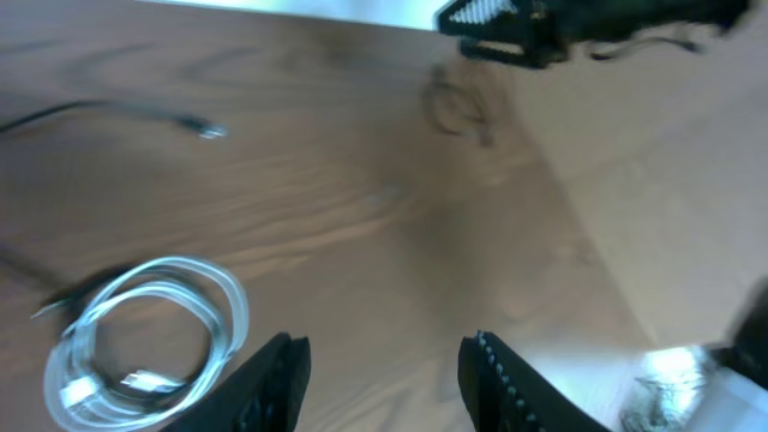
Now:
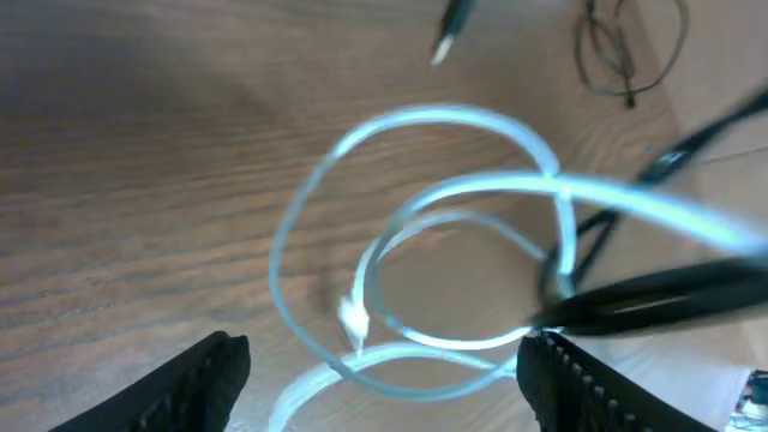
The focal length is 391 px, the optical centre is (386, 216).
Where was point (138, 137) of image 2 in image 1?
[39, 209]
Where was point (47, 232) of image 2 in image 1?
out of view
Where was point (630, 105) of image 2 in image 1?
[486, 144]
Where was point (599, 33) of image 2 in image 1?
[452, 93]
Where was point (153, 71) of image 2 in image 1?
[51, 164]
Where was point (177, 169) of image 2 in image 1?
[70, 229]
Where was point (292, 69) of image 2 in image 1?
[165, 151]
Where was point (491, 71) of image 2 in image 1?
[345, 134]
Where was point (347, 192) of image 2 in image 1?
[214, 234]
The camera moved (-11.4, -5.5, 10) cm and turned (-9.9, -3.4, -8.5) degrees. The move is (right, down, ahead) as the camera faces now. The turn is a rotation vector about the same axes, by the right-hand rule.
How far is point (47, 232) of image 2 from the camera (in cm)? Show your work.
In image 1: out of view, so can't triangulate
Depth by eye: about 18.8 cm
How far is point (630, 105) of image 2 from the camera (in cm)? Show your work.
In image 1: (486, 144)
Lens distortion: small
Without the rotation = (486, 144) rotated by (9.9, 3.4, 8.5) degrees = (532, 88)
Disparity in x = 532 - 630 = -98 px
Pixels from centre = 532 - 386 = 146 px
Depth = (focal length * move right - pixels from centre * move ahead) / disparity = (391 * (-11.4) - 146 * 10) / (-98) = (-4457.4 - 1460) / (-98) = -5917.4 / (-98) = 60.4 cm
